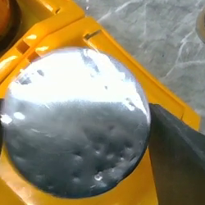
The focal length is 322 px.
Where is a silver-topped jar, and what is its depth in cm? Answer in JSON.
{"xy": [73, 109], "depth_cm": 12.1}
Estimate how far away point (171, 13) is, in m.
0.29
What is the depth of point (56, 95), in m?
0.12
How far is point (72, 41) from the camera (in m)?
0.22
